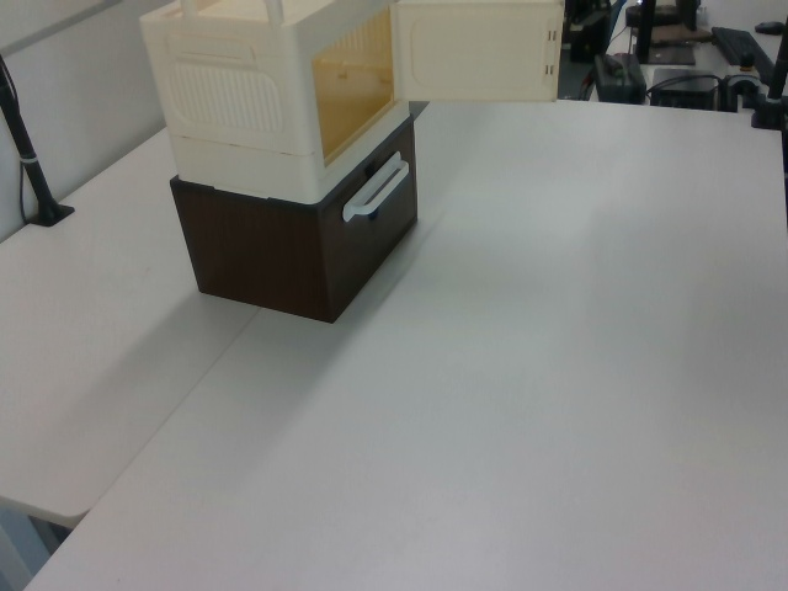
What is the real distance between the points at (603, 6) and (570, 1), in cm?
7.1
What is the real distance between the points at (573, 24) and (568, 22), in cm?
1.1
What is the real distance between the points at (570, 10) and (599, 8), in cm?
7.5
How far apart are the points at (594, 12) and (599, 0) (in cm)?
1.8
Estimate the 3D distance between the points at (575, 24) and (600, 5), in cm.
7.0
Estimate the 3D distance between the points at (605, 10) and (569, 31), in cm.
8.2
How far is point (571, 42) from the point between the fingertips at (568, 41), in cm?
1.4
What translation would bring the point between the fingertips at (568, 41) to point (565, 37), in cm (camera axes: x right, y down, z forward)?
-0.7, -0.1, -1.4
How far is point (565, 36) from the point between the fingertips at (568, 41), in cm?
1.6
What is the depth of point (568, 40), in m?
1.202
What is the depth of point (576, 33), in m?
1.190
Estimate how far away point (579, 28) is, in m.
1.186
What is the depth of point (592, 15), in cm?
112.6
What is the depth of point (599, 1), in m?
1.114
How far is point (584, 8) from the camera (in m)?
1.156
